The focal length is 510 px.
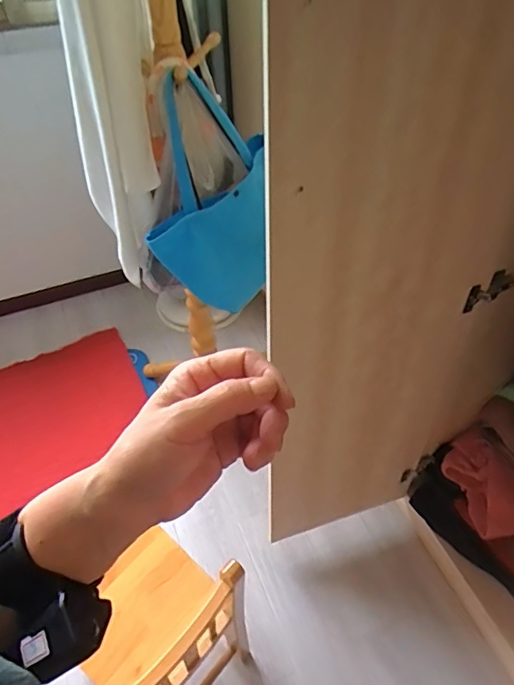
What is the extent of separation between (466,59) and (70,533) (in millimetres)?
583

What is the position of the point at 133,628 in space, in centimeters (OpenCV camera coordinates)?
(-23.9, 55.4, 98.5)

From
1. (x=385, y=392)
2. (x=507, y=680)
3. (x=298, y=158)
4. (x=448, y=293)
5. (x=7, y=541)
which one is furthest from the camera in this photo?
(x=507, y=680)

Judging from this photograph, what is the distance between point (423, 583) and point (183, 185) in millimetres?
1086

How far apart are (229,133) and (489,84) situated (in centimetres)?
54.0

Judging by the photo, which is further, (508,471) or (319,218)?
(508,471)

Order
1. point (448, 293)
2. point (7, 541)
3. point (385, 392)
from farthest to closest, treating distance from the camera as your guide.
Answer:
point (385, 392) → point (448, 293) → point (7, 541)

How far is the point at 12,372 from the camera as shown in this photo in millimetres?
1711

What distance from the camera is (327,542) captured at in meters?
1.334

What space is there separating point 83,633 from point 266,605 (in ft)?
3.671

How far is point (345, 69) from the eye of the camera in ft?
1.670

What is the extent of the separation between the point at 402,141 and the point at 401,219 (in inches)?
4.26

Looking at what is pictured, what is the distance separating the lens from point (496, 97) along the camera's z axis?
0.590 meters

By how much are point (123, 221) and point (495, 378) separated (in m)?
0.865

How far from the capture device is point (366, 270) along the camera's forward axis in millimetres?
720

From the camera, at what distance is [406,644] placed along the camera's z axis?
1202mm

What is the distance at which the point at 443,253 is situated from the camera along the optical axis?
0.744 m

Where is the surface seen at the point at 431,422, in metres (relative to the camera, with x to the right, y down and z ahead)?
(0.390, 0.180, 1.141)

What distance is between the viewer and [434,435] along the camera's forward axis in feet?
3.906

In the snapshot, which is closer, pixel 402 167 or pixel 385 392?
pixel 402 167

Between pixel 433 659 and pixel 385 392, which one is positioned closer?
pixel 385 392

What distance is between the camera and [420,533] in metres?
1.296

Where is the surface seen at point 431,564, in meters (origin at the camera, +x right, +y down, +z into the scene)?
(0.432, 0.550, 1.258)
